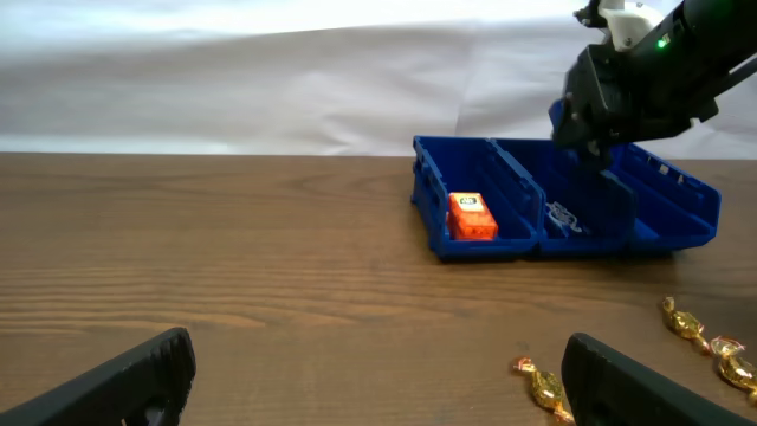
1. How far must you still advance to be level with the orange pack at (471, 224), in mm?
279mm
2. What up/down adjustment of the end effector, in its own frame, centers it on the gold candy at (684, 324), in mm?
Down by 158mm
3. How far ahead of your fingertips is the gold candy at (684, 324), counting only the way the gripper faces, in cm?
19.8cm
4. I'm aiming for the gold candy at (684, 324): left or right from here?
Right
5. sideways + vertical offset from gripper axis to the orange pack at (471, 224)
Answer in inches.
Right by 3.3in, then down by 4.3in
